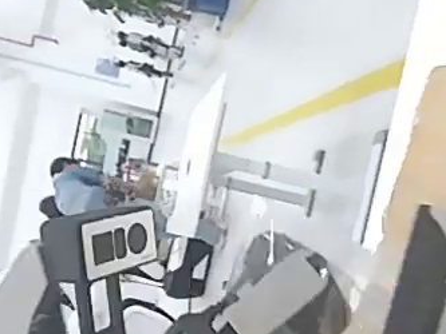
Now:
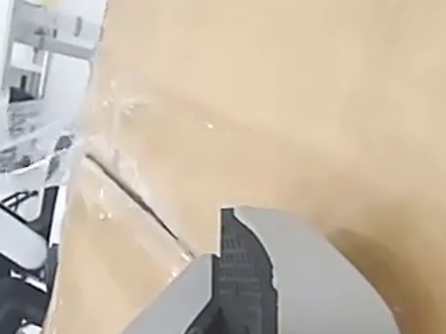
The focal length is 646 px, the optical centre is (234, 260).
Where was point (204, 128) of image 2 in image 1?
out of view
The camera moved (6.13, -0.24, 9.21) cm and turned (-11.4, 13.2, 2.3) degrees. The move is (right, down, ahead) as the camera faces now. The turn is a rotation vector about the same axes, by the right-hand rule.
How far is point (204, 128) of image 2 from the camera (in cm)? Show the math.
Same point in image 1: out of view, so can't triangulate
Depth ≈ 17.6 cm
